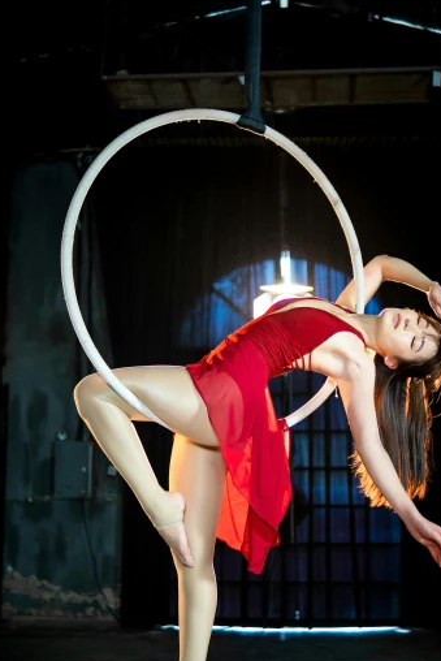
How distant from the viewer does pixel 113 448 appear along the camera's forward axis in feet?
8.27

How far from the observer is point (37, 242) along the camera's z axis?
29.7ft

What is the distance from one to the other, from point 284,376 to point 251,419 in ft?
18.1

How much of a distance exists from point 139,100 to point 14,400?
362 centimetres

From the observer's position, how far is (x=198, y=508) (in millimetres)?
2705

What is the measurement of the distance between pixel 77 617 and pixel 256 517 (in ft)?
20.4

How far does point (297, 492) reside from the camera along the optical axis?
812 centimetres

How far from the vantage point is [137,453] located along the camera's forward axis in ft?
8.32

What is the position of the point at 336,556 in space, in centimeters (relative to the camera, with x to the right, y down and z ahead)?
(101, 197, 799)

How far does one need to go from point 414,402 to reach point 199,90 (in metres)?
3.77

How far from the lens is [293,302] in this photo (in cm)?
281

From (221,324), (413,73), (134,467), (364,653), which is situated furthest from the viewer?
(221,324)

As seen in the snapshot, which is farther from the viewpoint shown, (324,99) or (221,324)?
(221,324)

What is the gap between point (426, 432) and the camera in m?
3.00

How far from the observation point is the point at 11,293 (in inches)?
356

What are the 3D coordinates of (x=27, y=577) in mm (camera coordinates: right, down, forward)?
(-1800, 2305, 8609)

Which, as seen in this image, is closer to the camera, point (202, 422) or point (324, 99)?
point (202, 422)

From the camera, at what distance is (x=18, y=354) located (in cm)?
893

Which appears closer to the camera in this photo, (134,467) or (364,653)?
(134,467)

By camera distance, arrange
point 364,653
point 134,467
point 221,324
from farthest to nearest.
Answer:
point 221,324 → point 364,653 → point 134,467

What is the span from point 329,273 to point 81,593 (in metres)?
3.73

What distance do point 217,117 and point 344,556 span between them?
5.95 metres

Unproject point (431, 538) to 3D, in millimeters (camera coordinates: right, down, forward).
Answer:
(580, 571, 2511)
